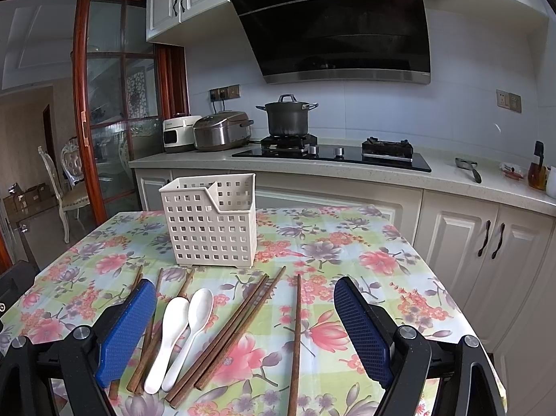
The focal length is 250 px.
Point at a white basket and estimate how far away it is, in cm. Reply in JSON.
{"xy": [212, 225], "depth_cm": 39.9}
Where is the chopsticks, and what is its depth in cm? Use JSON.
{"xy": [232, 333], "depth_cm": 28.6}
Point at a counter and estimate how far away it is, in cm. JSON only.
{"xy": [384, 174], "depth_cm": 66.8}
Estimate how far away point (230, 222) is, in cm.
39.3
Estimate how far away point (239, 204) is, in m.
0.46
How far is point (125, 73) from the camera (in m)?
1.39
